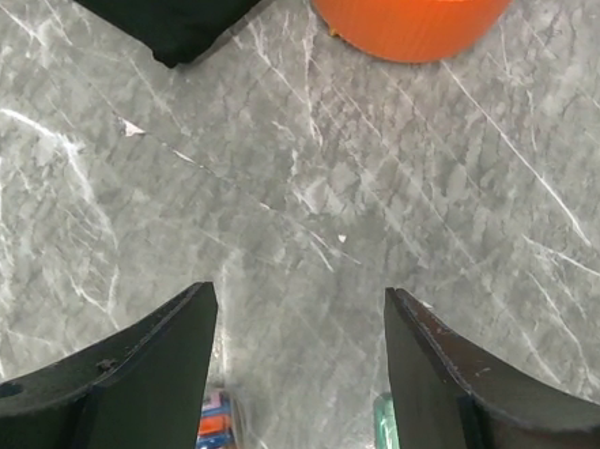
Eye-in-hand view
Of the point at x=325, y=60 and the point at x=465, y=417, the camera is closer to the point at x=465, y=417.
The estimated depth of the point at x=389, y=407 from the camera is 13.1 inches.
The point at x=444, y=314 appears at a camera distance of 13.7 inches.
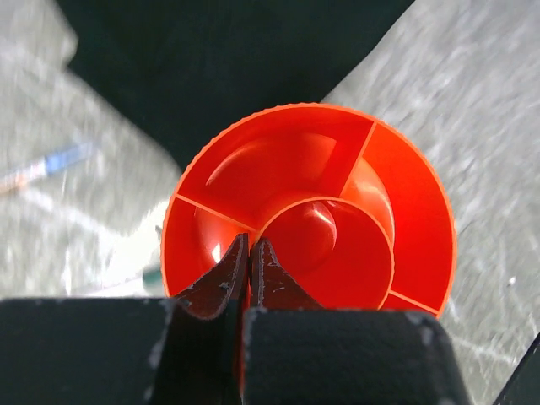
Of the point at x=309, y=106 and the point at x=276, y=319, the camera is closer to the point at x=276, y=319.
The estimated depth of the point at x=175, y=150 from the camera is 10.4 inches.
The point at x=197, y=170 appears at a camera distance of 6.4 inches.
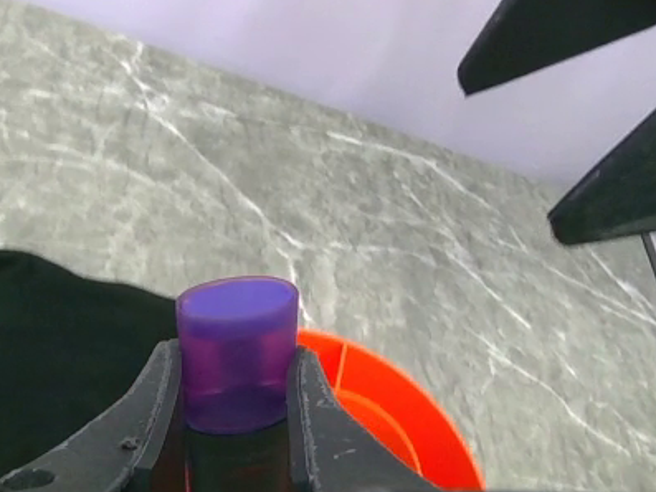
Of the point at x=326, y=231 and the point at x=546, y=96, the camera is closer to the point at x=326, y=231.
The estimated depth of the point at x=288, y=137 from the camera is 21.1 inches.
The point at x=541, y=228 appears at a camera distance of 22.6 inches.
